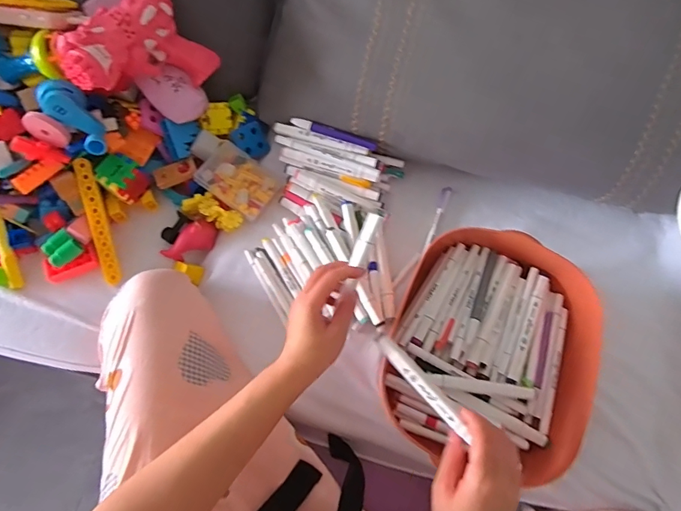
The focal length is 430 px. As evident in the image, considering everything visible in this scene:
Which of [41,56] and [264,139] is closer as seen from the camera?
[41,56]

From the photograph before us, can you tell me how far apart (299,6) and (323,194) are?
26.4 cm

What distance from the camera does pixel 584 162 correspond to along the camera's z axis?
56.7 centimetres

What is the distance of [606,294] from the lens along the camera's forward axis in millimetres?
635

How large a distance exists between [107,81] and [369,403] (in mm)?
548

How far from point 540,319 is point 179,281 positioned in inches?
18.81

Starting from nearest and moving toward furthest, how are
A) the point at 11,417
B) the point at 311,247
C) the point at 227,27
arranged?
the point at 311,247 → the point at 227,27 → the point at 11,417

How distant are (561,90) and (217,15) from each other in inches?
20.21

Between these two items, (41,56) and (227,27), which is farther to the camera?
(227,27)

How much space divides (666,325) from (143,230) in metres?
0.751

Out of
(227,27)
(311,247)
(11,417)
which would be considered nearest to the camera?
(311,247)

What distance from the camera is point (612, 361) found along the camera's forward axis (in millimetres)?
612

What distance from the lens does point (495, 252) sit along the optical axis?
0.583 m

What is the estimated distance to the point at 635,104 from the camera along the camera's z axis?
520 mm

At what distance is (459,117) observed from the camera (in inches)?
22.94

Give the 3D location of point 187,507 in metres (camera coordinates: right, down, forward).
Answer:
(-0.132, 0.218, 0.384)

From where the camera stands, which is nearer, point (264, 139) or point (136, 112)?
point (136, 112)

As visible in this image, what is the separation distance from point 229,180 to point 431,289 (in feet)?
1.089

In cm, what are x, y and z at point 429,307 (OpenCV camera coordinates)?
(11.5, 6.7, 56.1)

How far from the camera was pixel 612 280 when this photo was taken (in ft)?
2.077

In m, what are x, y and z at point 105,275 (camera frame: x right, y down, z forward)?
(-0.329, 0.027, 0.607)

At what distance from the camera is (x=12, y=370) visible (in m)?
0.973

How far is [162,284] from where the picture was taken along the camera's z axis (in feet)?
1.849
